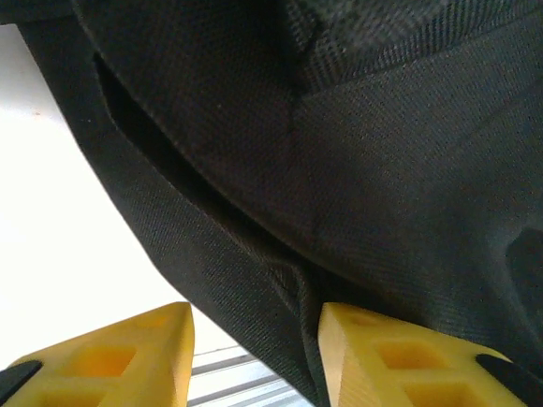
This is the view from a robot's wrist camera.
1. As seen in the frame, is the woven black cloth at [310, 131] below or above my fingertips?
In the frame, the woven black cloth at [310, 131] is above the fingertips.
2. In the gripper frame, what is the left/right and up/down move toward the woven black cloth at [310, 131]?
1.1cm right and 4.8cm up, then it's aligned.
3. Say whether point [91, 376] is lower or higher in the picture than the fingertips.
Point [91, 376] is lower in the picture.
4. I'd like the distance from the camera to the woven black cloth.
I'd say 7.8cm.
